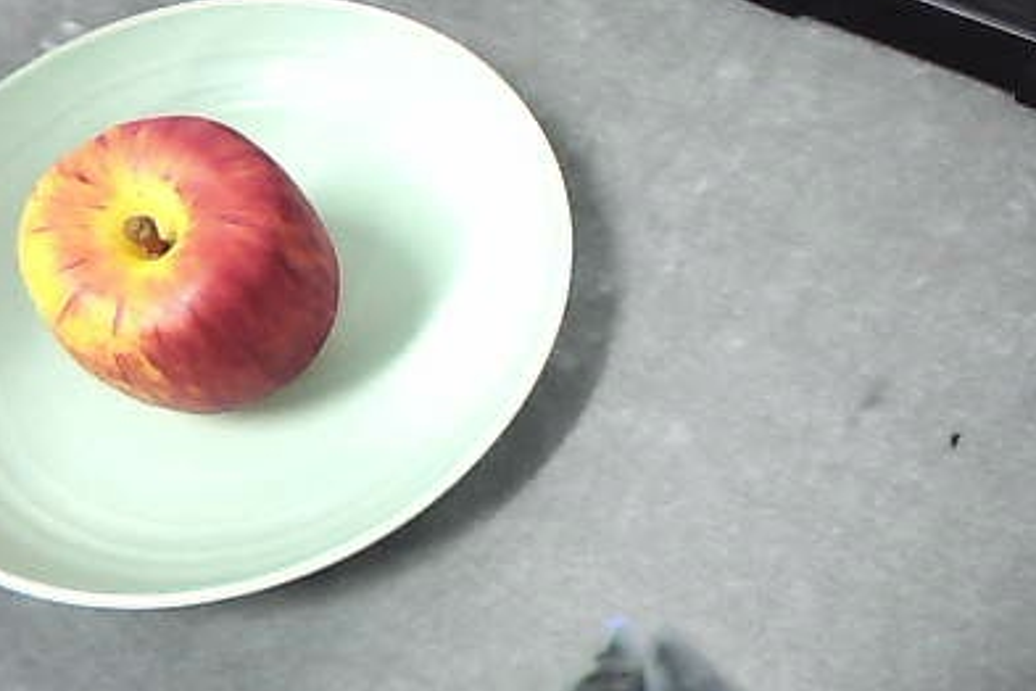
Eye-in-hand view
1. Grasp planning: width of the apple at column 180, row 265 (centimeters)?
Approx. 6.4 centimeters
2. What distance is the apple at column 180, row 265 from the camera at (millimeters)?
Approx. 275 millimeters
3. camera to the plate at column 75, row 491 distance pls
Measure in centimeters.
Approx. 31.5 centimeters
